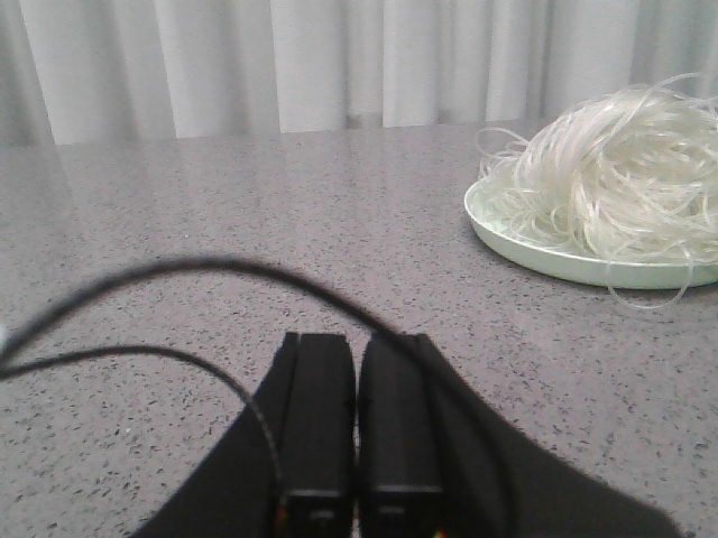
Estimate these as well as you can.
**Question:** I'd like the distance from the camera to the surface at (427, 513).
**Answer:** It's 78 millimetres away.

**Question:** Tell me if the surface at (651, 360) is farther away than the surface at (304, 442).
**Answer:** yep

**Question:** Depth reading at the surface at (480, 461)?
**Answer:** Maybe 73 millimetres.

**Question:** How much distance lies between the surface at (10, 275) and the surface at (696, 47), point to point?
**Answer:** Just about 761 millimetres.

